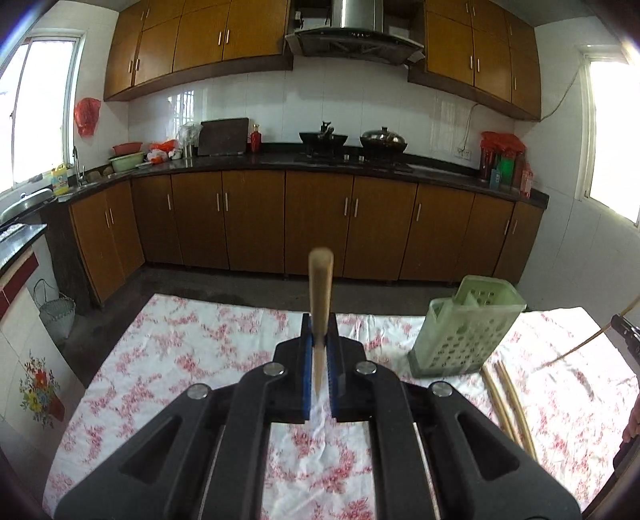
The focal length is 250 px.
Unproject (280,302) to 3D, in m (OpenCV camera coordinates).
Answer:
(-0.232, 0.249, 1.470)

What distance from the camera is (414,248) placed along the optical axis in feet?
4.943

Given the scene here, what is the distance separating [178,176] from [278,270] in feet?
3.000

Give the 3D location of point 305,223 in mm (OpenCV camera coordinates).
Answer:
(-79, -222, 1449)

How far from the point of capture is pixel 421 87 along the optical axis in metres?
1.472

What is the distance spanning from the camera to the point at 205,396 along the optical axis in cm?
6.1

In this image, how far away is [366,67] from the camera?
1430 millimetres

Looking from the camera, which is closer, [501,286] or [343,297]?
[501,286]

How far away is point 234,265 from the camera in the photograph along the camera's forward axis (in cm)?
160.1

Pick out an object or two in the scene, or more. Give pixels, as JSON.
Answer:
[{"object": "range hood", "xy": [354, 36]}, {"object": "dark worktop", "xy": [432, 167]}]

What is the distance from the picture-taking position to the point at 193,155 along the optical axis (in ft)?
5.624

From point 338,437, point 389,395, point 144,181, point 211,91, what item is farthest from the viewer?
point 211,91

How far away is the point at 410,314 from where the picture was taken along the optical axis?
140.4 cm

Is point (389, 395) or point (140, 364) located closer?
point (389, 395)

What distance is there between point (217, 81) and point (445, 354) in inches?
88.36

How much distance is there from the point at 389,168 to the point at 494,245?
0.966 meters

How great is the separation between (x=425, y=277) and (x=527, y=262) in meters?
1.000

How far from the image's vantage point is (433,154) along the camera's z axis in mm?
1723
